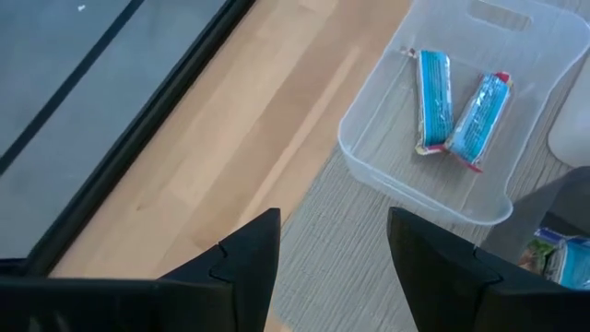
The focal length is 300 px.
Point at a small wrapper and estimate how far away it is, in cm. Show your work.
Position in the image: (467, 142)
Edges: (463, 112), (496, 124)
Apparent size = sqrt((496 - 463)**2 + (124 - 112)**2) = 35 px
True size ~ 3.2 cm
Depth = focal length * true size / apparent size = 300 * 3.2 / 35 = 27.4 cm
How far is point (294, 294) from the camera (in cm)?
28.5
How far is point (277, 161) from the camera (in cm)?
32.6
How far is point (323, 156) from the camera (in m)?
0.321
